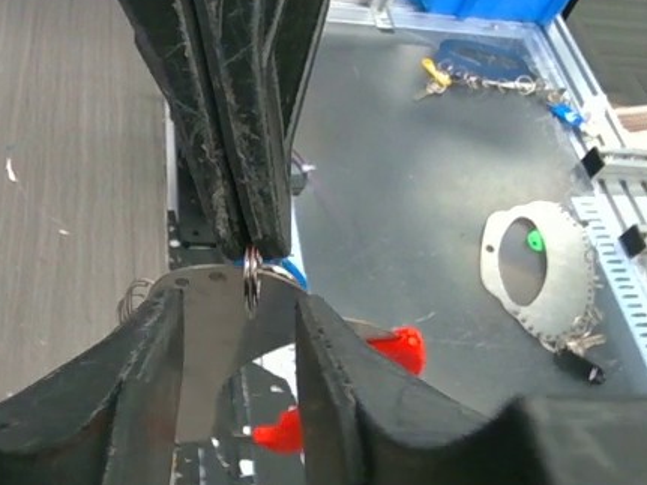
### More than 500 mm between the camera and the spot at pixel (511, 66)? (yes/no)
Yes

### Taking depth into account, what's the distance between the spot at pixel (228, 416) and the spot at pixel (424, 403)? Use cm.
47.4 cm

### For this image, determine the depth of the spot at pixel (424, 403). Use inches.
3.3 in

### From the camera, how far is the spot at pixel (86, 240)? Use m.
0.582 m

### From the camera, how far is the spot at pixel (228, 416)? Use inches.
20.9 in

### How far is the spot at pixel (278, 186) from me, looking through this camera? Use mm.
132 mm

